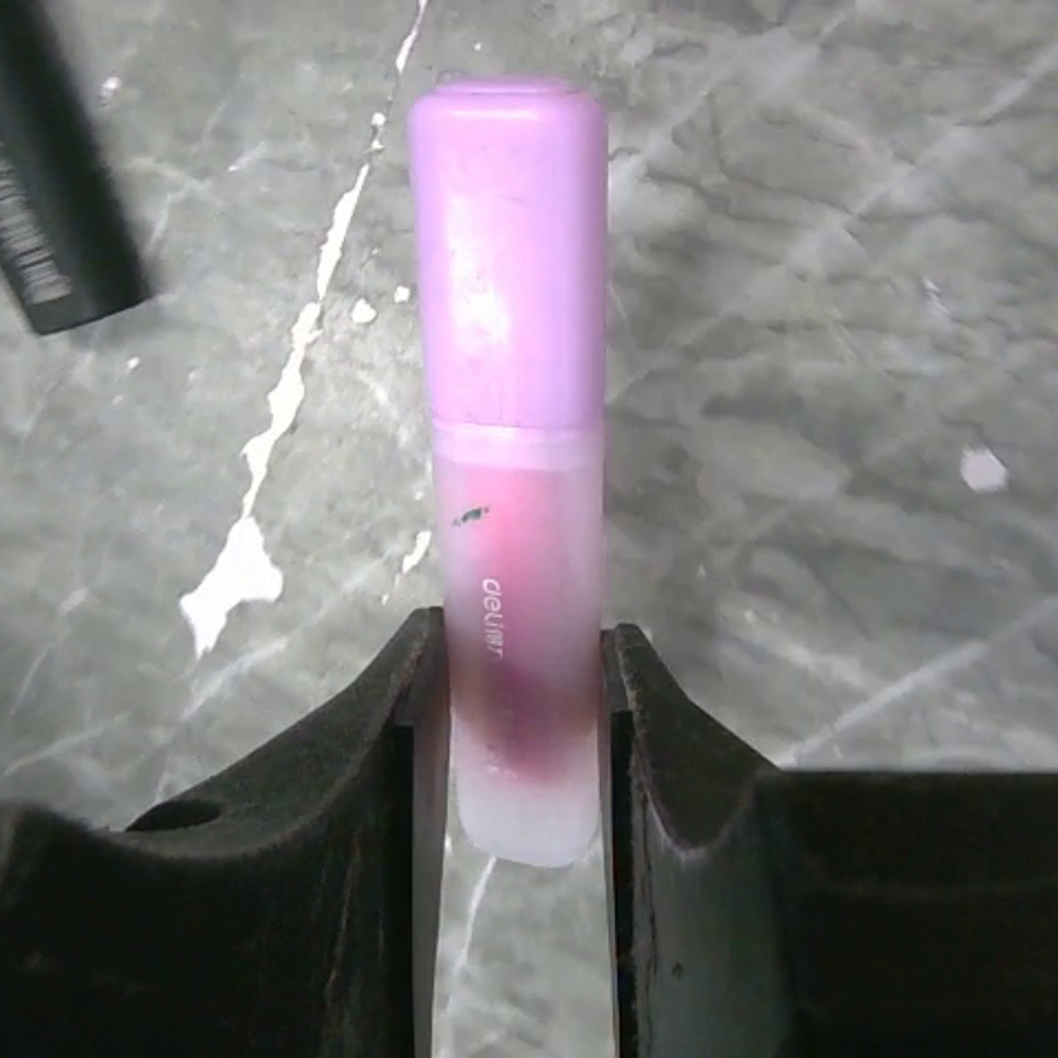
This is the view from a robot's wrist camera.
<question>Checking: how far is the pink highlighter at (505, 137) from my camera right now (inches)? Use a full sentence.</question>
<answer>Relative to the camera, the pink highlighter at (505, 137) sits at a depth of 4.1 inches.</answer>
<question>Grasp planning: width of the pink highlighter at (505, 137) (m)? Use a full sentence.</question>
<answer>Edge to edge, the pink highlighter at (505, 137) spans 0.022 meters.</answer>
